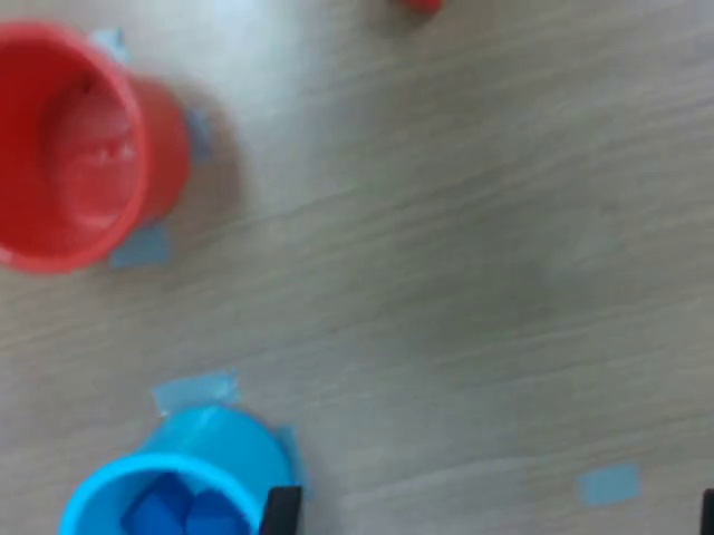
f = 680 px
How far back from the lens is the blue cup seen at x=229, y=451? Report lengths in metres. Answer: 0.317
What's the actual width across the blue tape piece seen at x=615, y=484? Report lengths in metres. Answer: 0.021
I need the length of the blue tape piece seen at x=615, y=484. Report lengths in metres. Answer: 0.031
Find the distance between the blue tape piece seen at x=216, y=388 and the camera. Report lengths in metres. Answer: 0.364
